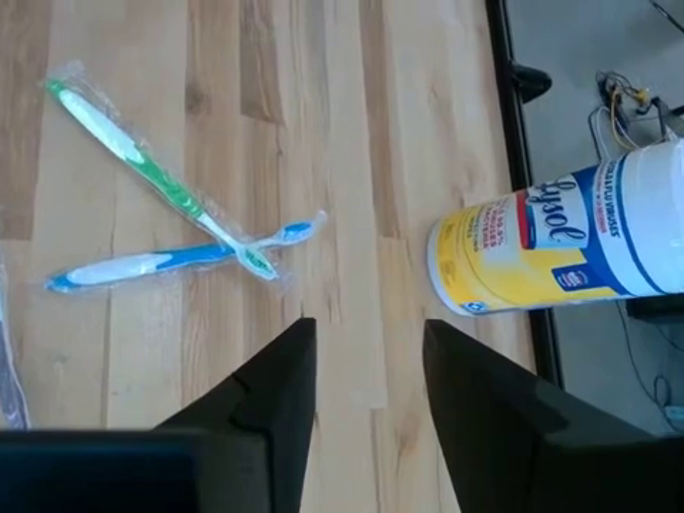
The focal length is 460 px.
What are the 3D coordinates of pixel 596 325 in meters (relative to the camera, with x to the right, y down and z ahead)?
(1.294, 0.352, 2.391)

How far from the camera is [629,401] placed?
95.35 inches

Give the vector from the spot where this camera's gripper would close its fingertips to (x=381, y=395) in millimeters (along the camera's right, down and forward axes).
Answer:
(26, 97, 278)

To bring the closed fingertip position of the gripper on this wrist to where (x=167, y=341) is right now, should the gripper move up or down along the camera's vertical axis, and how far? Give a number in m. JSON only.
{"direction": "down", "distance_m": 0.035}

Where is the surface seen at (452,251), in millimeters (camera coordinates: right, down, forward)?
(100, -5, 425)

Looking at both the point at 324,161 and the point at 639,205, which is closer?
the point at 639,205

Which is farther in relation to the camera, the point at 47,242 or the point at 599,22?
the point at 599,22

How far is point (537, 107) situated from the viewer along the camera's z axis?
2.422 meters

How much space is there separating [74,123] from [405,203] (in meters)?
0.286

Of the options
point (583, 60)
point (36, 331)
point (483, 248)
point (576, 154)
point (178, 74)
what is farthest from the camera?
point (583, 60)

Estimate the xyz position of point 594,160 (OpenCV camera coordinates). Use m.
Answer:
(1.438, -0.548, 2.675)

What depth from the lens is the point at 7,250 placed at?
0.818 feet

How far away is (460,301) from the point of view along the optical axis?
0.436 m

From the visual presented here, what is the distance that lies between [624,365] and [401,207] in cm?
256.4

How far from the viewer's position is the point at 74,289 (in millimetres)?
266

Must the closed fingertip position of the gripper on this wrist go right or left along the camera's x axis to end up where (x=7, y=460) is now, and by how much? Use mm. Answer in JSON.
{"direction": "left", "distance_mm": 32}

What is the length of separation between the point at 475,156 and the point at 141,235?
38.6 centimetres

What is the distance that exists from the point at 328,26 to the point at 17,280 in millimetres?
340

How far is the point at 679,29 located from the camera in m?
4.081

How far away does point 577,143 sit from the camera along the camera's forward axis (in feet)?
8.528

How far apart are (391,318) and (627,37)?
392.8cm

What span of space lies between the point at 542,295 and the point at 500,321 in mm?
132

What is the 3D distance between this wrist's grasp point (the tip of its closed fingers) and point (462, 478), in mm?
36

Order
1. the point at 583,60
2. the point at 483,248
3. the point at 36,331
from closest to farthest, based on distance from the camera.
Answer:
the point at 36,331 → the point at 483,248 → the point at 583,60

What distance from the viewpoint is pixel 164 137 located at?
318mm

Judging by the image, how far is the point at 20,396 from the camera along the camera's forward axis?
23.9 centimetres

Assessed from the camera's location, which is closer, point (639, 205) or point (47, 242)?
point (47, 242)
